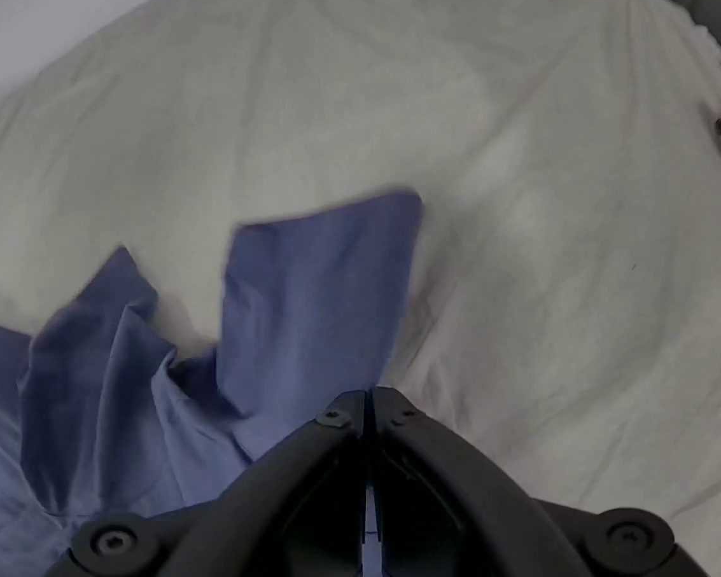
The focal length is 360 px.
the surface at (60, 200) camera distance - 12.1 in
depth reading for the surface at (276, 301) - 8.3 in
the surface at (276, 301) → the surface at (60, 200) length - 12.6 in
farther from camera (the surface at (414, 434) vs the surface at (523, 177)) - the surface at (523, 177)
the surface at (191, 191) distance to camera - 10.5 in
